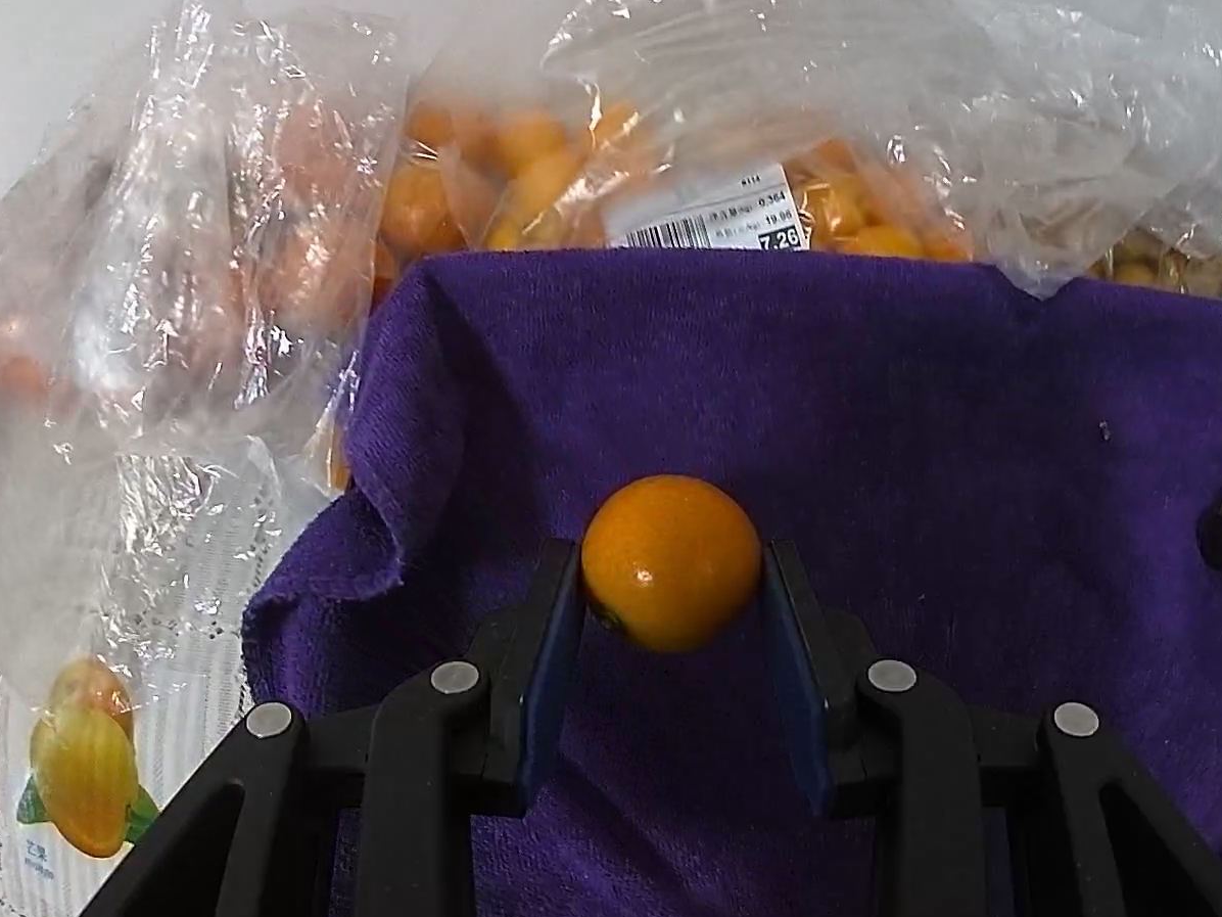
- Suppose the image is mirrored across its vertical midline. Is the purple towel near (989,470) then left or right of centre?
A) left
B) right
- A
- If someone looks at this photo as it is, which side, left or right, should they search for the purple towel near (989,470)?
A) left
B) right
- B
